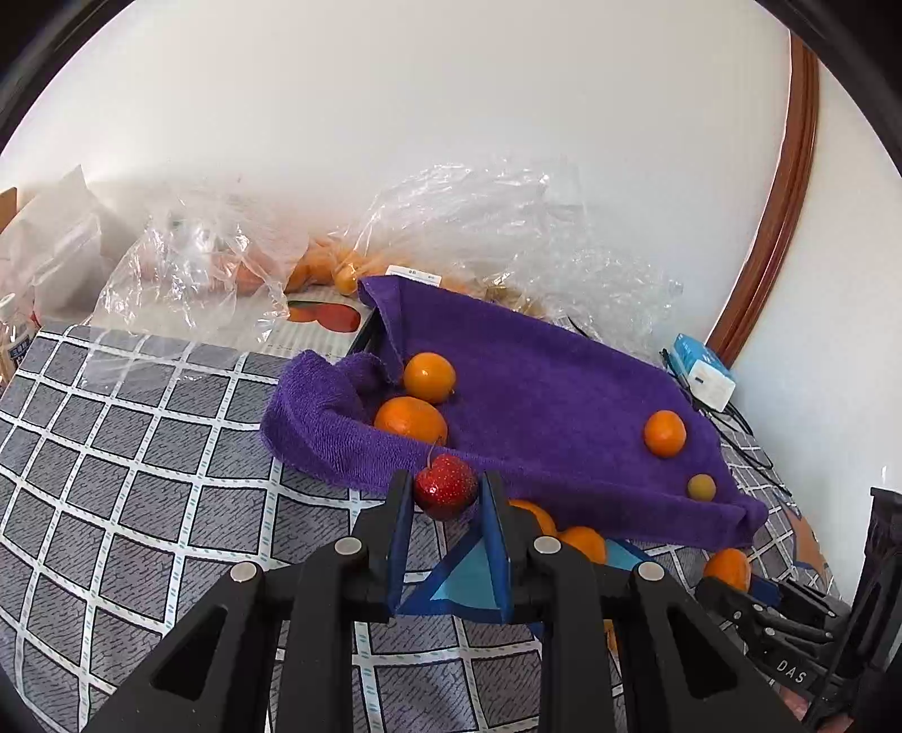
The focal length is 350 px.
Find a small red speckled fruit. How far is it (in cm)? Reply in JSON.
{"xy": [446, 486], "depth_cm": 10.9}
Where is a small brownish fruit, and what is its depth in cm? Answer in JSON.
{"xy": [702, 486], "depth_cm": 22.3}
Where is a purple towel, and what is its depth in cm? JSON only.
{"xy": [536, 372], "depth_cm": 31.4}
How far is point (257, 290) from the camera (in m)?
0.222
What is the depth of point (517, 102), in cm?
31.0
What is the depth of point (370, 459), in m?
0.158
